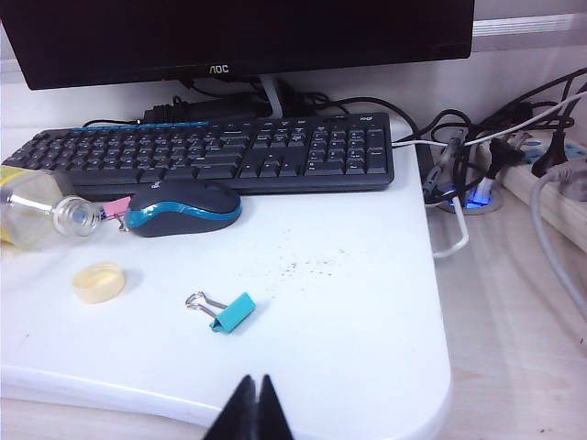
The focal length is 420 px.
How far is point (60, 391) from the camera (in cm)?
23.7
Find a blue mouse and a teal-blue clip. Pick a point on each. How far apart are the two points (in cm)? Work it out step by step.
Blue mouse: at (170, 206), depth ≈ 33.6 cm
Teal-blue clip: at (239, 309), depth ≈ 25.0 cm
Offset across the image ≈ 9.4 cm
Depth offset = 33.6 - 25.0 = 8.6 cm
Straight-line distance = sqrt(offset across the image^2 + depth offset^2) = sqrt(9.4^2 + 8.6^2) = 12.7 cm
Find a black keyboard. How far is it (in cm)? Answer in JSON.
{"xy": [315, 153], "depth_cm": 41.0}
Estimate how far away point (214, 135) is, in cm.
47.0
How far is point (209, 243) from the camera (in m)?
0.335
